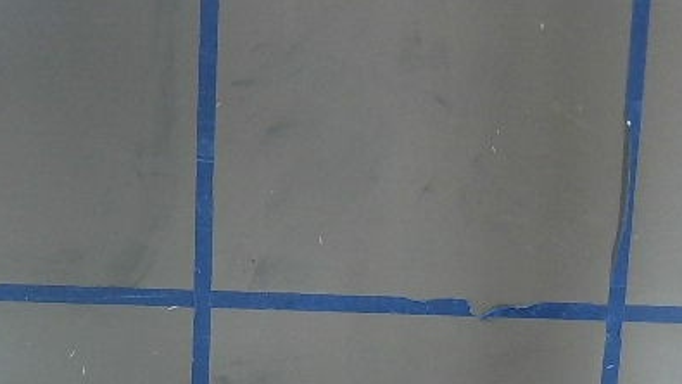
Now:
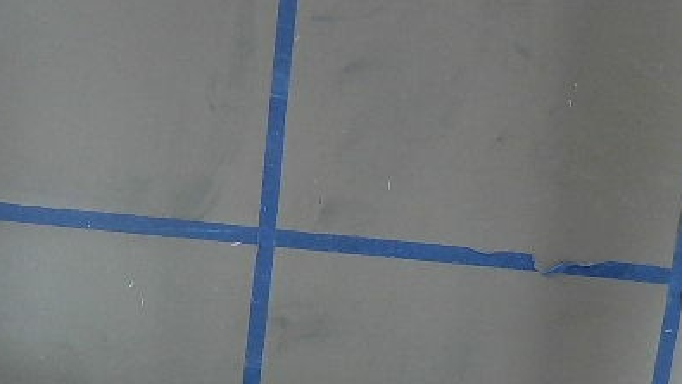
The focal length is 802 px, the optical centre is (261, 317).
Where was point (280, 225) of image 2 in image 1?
[215, 287]
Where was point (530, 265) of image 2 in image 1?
[466, 310]
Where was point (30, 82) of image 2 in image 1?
out of view
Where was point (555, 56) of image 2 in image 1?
[475, 105]
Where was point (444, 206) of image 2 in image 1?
[376, 258]
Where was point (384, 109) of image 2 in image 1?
[309, 167]
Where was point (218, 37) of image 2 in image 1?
[141, 107]
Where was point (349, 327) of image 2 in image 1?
[291, 383]
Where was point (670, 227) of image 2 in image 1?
[603, 264]
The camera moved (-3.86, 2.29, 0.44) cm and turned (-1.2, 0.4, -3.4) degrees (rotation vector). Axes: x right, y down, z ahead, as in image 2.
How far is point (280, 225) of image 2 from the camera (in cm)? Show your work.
Same point in image 1: (215, 287)
Lens distortion: small
With the camera's turn undone = (215, 287) rotated by (1.2, -0.4, 3.4) degrees = (212, 267)
Shift in x = 212 − 280 = -68 px
Pixels from centre = 212 − 261 = -49 px
Depth = (focal length × move right − pixels from centre × move ahead) ÷ shift = (802 × (-3.86) − (-49) × 0.44) ÷ (-68) = (-3095.72 − (-21.56)) ÷ (-68) = -3074.16 ÷ (-68) = 45.2 cm
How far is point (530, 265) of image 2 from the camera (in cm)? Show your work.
Same point in image 1: (466, 310)
Lens distortion: small
With the camera's turn undone = (466, 310) rotated by (1.2, -0.4, 3.4) degrees = (461, 305)
Shift in x = 461 − 530 = -69 px
Pixels from centre = 461 − 261 = 200 px
Depth = (focal length × move right − pixels from centre × move ahead) ÷ shift = (802 × (-3.86) − 200 × 0.44) ÷ (-69) = (-3095.72 − 88) ÷ (-69) = -3183.72 ÷ (-69) = 46.1 cm
